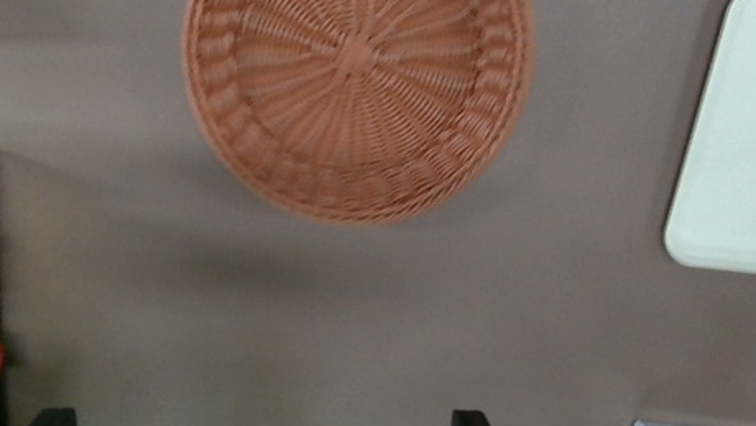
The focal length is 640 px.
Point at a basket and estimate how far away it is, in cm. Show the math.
Position in the image: (359, 40)
Endpoints: (183, 44), (533, 44)
Apparent size = 533 - 183 = 350 px
True size: about 29.1 cm
Distance = focal length * true size / apparent size = 640 * 29.1 / 350 = 53.2 cm
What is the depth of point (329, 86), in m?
0.586
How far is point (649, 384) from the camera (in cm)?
67.1
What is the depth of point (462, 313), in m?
0.660
